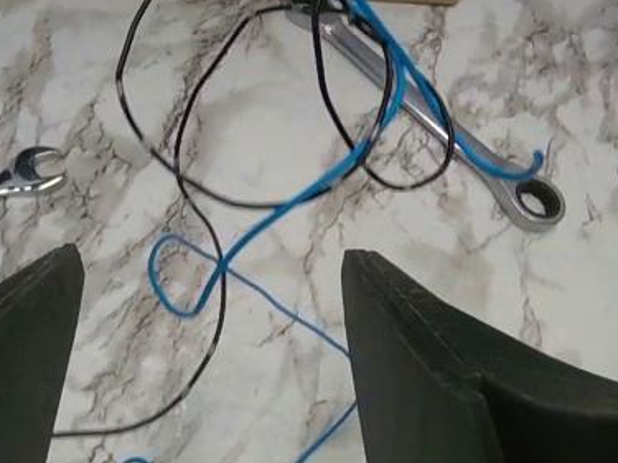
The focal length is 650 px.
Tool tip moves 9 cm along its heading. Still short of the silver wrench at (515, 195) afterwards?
Yes.
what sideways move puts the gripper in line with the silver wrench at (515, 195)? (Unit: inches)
6.6 to the right
